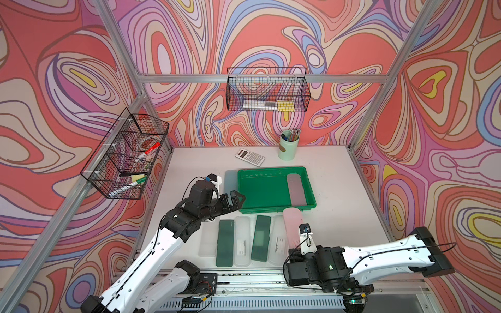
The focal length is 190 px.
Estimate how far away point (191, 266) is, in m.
0.675
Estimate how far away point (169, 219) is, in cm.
49.9
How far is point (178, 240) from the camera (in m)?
0.470
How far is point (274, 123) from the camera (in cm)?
114.3
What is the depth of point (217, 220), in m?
0.895
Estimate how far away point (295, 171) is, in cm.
106.0
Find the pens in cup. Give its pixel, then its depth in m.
(293, 135), 1.071 m
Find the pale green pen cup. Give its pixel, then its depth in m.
(287, 150), 1.098 m
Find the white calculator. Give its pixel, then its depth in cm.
(249, 157), 115.8 cm
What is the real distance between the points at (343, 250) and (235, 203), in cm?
33.5
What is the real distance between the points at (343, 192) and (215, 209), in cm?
73.0
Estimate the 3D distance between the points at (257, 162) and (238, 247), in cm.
49.3
